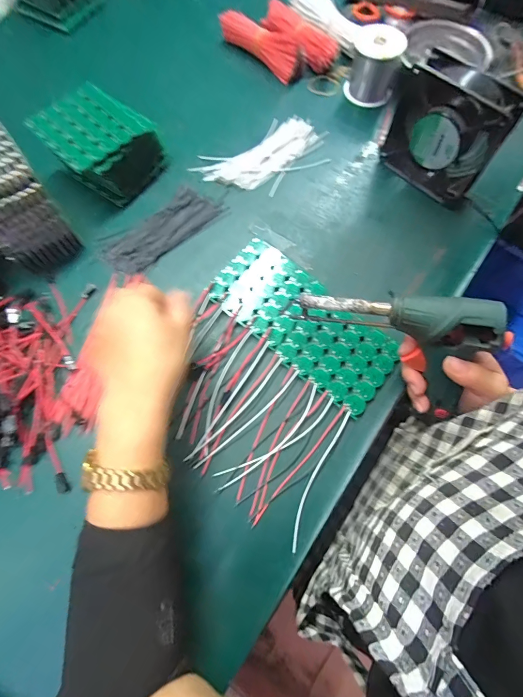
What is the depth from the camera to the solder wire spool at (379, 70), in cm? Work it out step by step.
Edge pixels: (387, 24), (359, 106)
True size parallel to the image plane ≈ 12.2 cm
Apparent size = √((387 - 359)² + (106 - 24)²) = 87 px
Focal length ≈ 340 px
Depth = focal length × true size / apparent size = 340 × 12.2 / 87 = 47.7 cm
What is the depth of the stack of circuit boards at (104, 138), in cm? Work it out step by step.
Edge pixels: (63, 96), (148, 187)
True size parallel to the image plane ≈ 15.4 cm
Apparent size = √((148 - 63)² + (187 - 96)²) = 125 px
Depth = focal length × true size / apparent size = 340 × 15.4 / 125 = 41.9 cm
